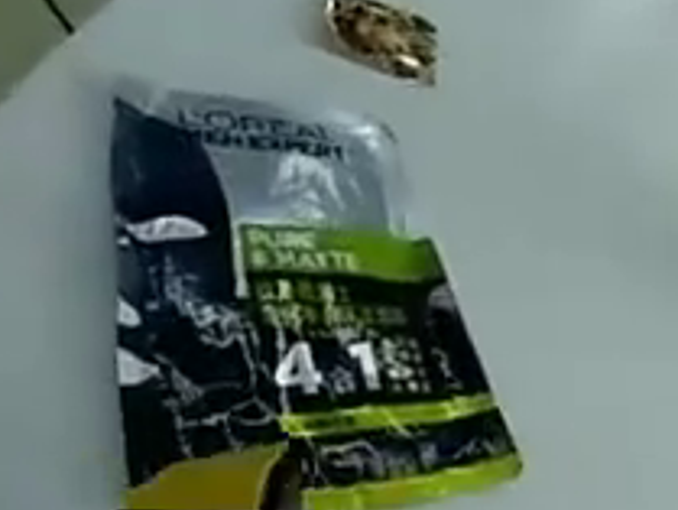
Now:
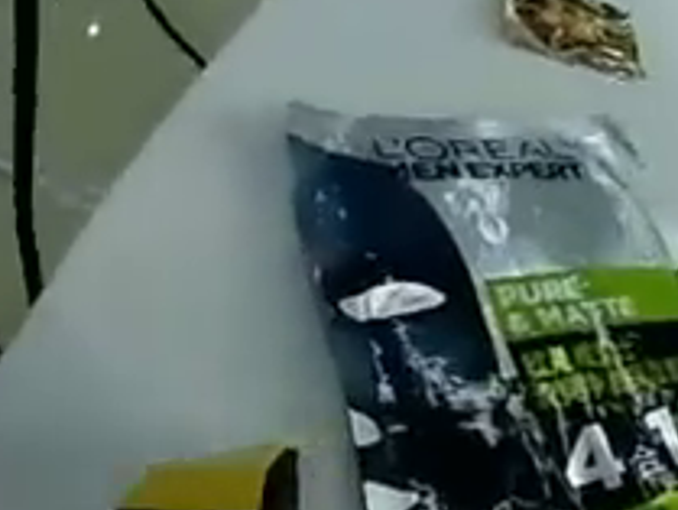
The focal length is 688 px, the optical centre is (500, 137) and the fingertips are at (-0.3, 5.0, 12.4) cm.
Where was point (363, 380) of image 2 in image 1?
[134, 286]
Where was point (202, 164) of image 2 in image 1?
[51, 114]
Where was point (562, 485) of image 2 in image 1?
[269, 383]
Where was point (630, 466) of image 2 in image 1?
[327, 380]
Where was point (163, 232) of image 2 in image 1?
[10, 160]
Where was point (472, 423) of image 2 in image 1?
[206, 326]
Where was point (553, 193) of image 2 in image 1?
[315, 167]
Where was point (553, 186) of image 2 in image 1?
[317, 162]
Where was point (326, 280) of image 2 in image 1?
[121, 211]
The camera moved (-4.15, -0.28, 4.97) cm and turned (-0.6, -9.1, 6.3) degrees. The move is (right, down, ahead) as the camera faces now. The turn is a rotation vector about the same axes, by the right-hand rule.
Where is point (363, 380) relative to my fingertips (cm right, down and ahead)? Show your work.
In image 1: (134, 286)
Lens distortion: too large to triangulate
Depth ≈ 13.7 cm
Right of the camera ≈ -2.9 cm
Down from the camera ≈ 5.1 cm
Offset = (right, down, depth) − fingertips = (-2.9, 5.1, 13.7) − (-0.3, 5.0, 12.4) = (-2.6, 0.1, 1.3) cm
If I closed now, would that point be between the fingertips? maybe
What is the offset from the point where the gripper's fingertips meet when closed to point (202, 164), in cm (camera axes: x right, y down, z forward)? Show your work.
In image 1: (51, 114)
Lens distortion: too large to triangulate
Depth ≈ 16.8 cm
Right of the camera ≈ -7.8 cm
Down from the camera ≈ 0.7 cm
Offset = (right, down, depth) − fingertips = (-7.8, 0.7, 16.8) − (-0.3, 5.0, 12.4) = (-7.5, -4.3, 4.4) cm
If I closed now, would that point be between the fingertips? no
